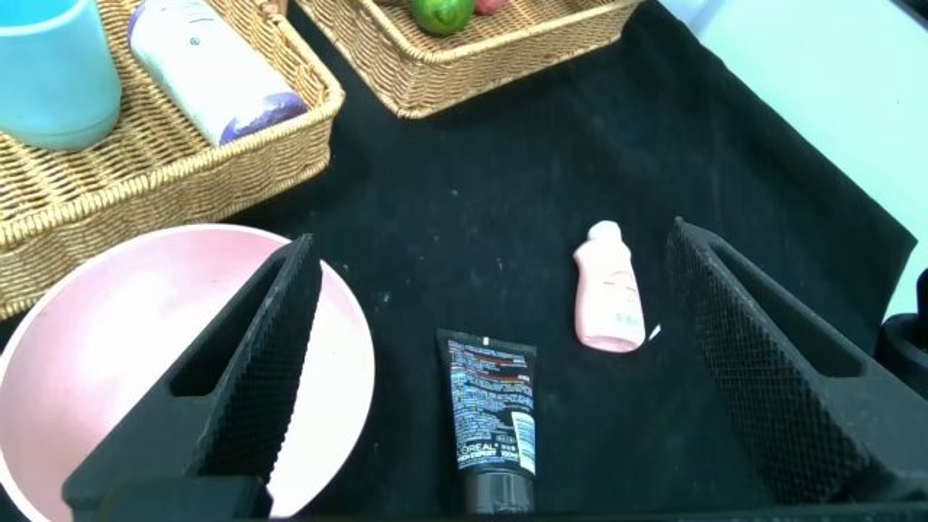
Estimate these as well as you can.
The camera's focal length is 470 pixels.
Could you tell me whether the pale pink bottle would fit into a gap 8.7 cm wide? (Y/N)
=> Y
